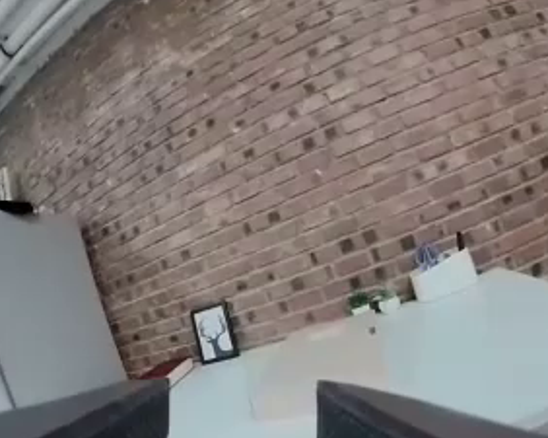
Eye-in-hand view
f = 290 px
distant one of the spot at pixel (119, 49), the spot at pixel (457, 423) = The spot at pixel (119, 49)
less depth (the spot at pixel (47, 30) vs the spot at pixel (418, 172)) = The spot at pixel (418, 172)
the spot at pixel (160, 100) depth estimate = 113.3 centimetres
